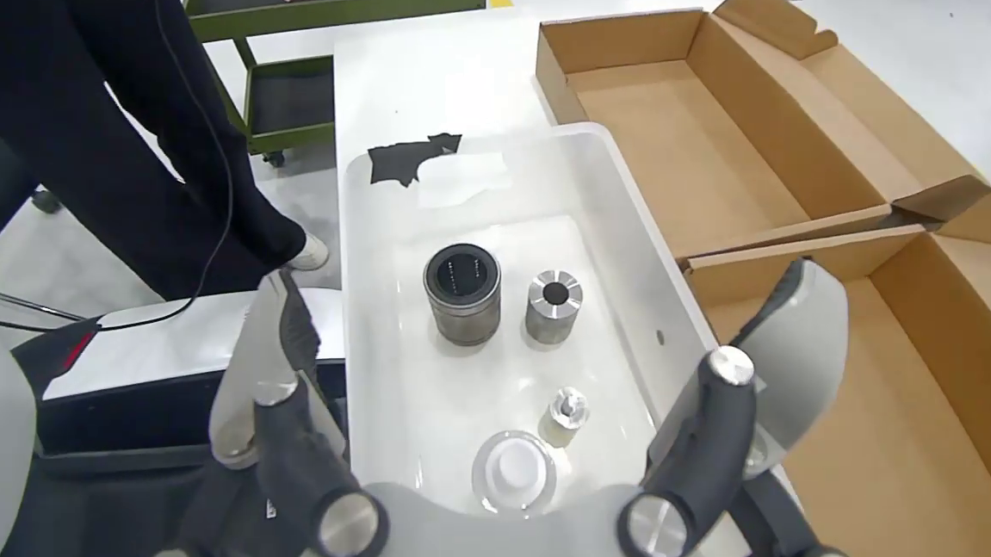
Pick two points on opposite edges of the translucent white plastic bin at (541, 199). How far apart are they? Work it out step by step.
Real span ≈ 19.4 cm
Edge pixels: (347, 331), (696, 305)
Span in the image = √((696 - 347)² + (331 - 305)²) = 350 px
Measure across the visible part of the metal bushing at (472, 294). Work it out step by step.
Real span ≈ 4.6 cm
Edge pixels: (426, 294), (499, 294)
Span in the image = 499 - 426 = 73 px
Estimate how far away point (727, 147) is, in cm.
43.9
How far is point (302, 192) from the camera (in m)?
1.15
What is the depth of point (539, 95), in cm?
48.4
